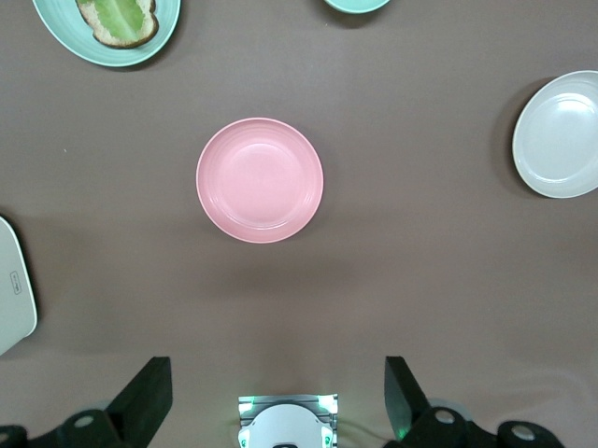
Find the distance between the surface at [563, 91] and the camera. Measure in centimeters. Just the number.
56.2

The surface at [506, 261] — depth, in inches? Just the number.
25.5

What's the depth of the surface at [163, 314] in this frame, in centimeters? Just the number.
64.6

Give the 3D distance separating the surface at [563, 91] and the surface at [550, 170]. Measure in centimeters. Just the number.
12.3

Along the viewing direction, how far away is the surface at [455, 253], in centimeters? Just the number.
63.9

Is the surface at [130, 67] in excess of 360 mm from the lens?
Yes

